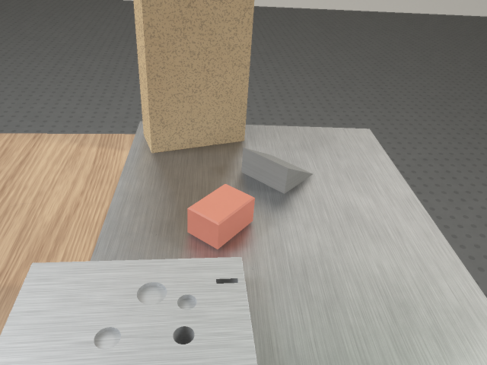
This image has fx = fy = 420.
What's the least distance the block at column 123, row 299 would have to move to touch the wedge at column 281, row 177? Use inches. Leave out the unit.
5
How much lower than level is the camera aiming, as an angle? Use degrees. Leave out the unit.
33
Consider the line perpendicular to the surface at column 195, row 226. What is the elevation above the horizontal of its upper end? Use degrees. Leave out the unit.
0
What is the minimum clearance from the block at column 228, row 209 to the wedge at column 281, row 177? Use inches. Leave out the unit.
2
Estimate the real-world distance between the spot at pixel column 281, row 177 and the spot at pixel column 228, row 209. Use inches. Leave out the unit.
4
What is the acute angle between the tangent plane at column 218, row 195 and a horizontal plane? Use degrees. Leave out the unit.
0
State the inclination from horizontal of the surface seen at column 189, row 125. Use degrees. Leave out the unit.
90
